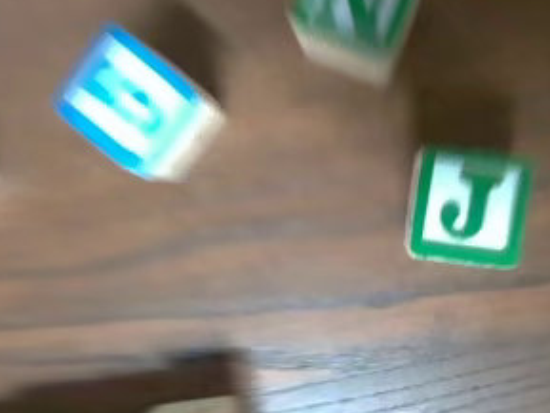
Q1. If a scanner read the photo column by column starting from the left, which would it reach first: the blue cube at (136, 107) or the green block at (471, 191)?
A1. The blue cube

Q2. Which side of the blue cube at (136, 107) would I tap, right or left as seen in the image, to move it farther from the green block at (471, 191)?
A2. Right

